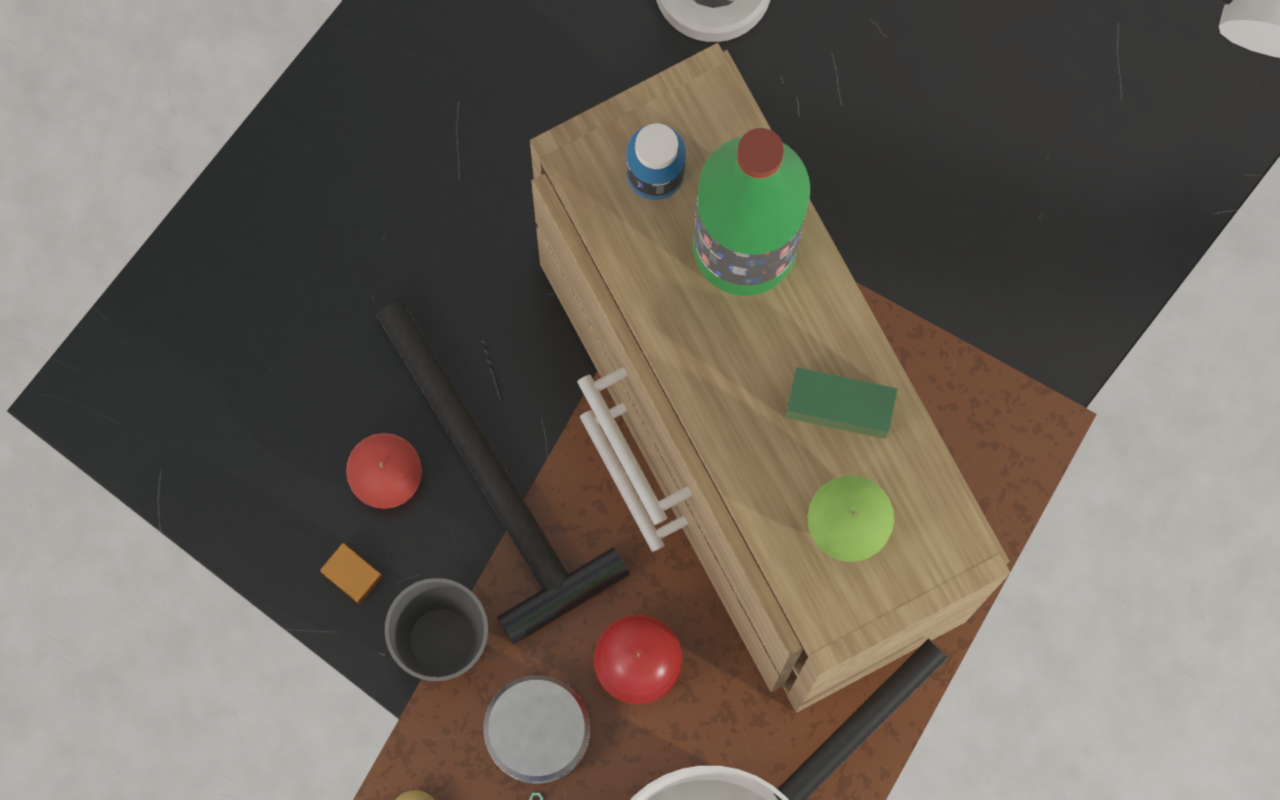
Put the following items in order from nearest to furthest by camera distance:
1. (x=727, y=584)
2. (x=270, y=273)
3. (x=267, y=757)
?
(x=727, y=584), (x=270, y=273), (x=267, y=757)

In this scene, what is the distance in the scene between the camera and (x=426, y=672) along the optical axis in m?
2.93

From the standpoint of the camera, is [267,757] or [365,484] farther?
[267,757]

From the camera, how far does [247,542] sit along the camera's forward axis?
9.813 feet

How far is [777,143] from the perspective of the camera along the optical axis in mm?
2381

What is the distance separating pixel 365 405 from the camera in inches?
118.50

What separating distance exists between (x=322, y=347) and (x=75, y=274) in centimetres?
100.9

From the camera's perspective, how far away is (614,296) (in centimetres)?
267.7

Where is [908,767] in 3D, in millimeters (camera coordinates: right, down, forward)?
(284, 389, 3879)

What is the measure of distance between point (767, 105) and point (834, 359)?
0.45m

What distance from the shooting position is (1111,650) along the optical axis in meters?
3.90

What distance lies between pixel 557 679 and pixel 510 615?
2.55 inches

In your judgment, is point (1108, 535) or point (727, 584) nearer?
point (727, 584)

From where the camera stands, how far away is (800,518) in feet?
8.68

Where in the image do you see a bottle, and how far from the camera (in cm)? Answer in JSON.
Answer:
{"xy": [655, 161], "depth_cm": 259.7}

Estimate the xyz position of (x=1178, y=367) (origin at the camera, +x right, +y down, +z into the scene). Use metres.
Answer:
(0.580, -0.035, 3.950)

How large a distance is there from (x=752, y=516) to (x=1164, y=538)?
1.36 m

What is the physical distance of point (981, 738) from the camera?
3.88 meters
